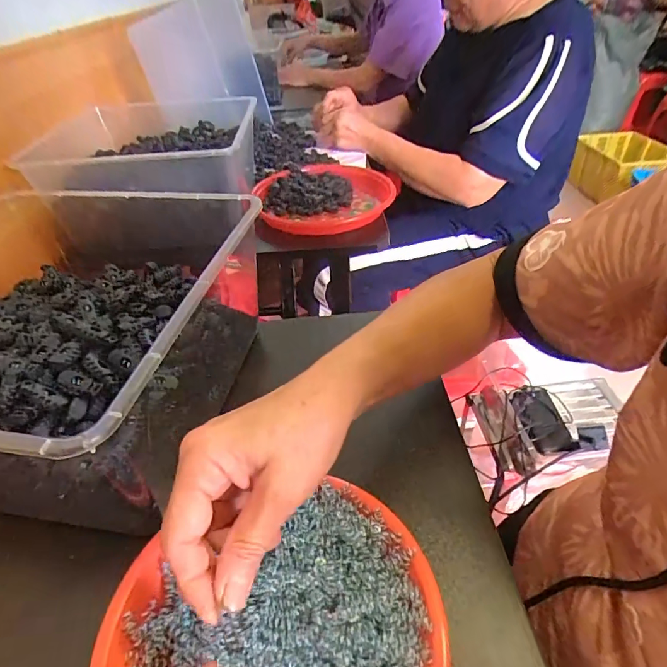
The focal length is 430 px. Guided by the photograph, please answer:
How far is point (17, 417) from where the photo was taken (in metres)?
0.27

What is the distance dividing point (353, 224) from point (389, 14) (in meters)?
0.90

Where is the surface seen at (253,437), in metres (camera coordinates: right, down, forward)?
(-0.040, 0.052, 0.218)

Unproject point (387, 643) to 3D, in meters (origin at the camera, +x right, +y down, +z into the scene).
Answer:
(0.030, 0.171, 0.240)

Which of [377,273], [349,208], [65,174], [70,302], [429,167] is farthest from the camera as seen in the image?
[377,273]

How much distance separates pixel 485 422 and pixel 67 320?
872 mm

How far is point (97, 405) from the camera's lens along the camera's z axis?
0.29 m

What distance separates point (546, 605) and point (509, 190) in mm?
772

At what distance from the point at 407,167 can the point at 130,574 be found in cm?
78.6

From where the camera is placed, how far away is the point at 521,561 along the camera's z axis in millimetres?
403

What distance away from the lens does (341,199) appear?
0.76 metres

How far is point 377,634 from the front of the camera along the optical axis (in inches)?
9.58

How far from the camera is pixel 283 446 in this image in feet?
0.71

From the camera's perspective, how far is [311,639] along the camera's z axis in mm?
245

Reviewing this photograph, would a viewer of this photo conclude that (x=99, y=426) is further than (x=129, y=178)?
No

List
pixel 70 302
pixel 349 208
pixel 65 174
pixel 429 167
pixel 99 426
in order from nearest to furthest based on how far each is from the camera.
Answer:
pixel 99 426, pixel 70 302, pixel 65 174, pixel 349 208, pixel 429 167

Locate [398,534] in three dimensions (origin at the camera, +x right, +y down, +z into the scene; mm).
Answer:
(43, 131, 283)

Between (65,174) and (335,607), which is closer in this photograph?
(335,607)

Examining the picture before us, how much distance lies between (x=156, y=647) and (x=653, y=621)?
289 mm

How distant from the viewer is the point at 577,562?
12.64 inches

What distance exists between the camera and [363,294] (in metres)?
1.02

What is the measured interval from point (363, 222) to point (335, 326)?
0.818 ft

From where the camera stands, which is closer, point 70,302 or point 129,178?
point 70,302
